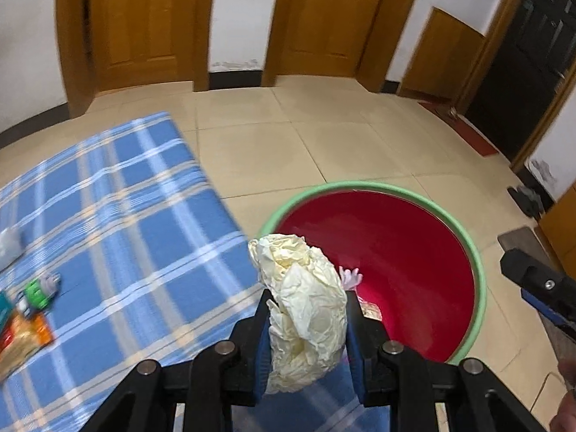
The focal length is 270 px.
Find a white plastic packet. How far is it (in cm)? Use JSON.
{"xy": [308, 313], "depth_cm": 9.4}
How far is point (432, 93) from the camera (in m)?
2.102
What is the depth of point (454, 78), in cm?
199.6
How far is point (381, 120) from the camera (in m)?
1.619
